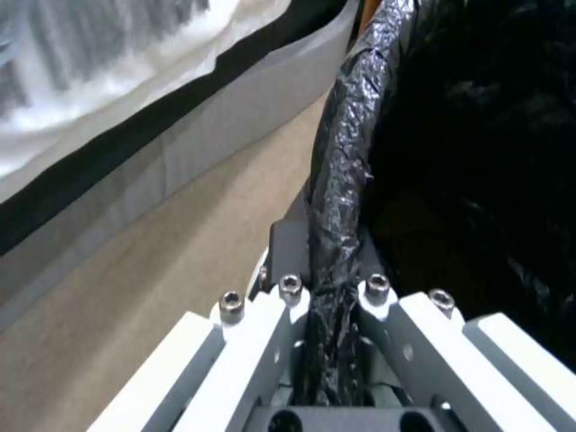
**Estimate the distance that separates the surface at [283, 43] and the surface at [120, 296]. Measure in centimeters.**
Around 62.5 cm, point to point.

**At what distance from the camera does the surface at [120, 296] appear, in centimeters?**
That's 55.1 cm.

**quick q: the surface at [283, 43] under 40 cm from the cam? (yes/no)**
No.

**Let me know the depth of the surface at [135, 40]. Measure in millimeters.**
It's about 339 mm away.

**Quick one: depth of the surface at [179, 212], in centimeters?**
68.5 cm from the camera.

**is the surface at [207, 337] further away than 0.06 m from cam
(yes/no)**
Yes.

